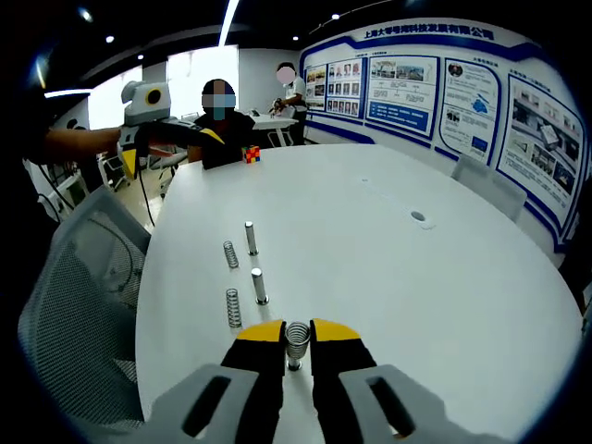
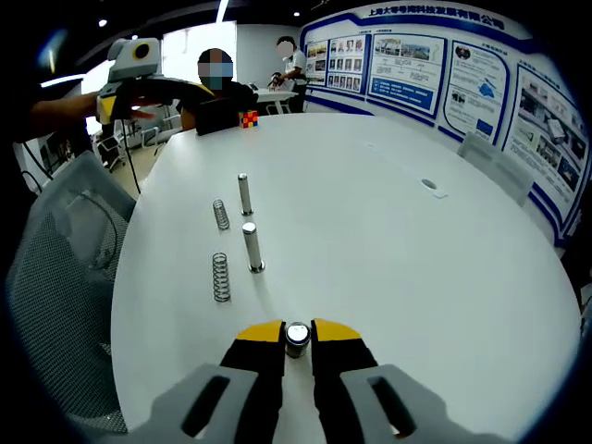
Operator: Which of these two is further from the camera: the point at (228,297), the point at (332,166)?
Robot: point at (332,166)
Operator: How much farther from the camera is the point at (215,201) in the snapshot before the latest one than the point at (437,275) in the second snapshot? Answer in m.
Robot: 0.26
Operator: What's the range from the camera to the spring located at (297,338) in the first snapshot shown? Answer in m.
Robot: 0.10
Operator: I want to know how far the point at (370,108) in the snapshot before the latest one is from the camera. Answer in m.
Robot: 2.34
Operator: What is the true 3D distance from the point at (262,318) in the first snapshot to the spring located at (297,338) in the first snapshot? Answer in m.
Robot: 0.13
